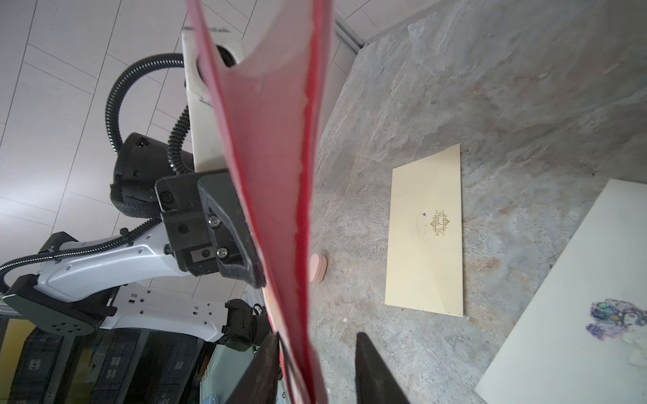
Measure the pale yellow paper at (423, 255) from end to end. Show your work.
Physical size ≈ 21.7 cm
Edge pixels: (423, 158), (423, 310)
Apparent size = 310 - 158 = 152 px
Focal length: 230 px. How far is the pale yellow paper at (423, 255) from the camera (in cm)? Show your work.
Depth = focal length × physical size / apparent size = 230 × 21.7 / 152 = 32.8 cm
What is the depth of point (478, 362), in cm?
23.5
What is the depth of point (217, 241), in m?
0.152
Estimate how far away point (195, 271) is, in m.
0.179
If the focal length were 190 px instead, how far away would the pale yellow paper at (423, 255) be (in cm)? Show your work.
Depth = focal length × physical size / apparent size = 190 × 21.7 / 152 = 27.1 cm
